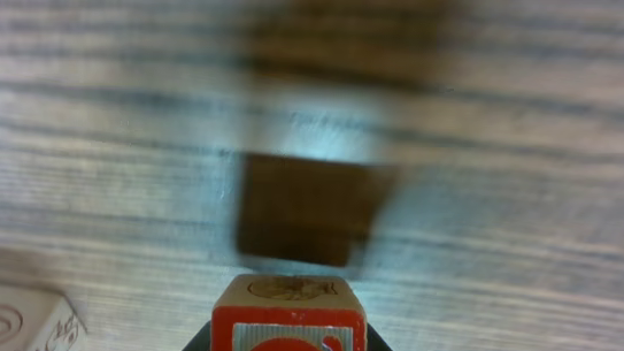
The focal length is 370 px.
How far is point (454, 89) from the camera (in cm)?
6.4
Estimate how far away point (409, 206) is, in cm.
8.3
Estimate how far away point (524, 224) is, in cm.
8.3
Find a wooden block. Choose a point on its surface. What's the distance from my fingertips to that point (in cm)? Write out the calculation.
Where the fingertips would meet: at (285, 342), depth ≈ 9.5 cm
Wooden block: at (287, 323), depth ≈ 7.3 cm
Forward = object depth - fingertip depth = 7.3 - 9.5 = -2.2 cm
Right of the fingertips ≈ 0.1 cm
Down from the fingertips ≈ -1.2 cm
Straight-line distance = sqrt(forward^2 + right^2 + down^2) = sqrt((-2.2)^2 + 0.1^2 + (-1.2)^2) = 2.5 cm
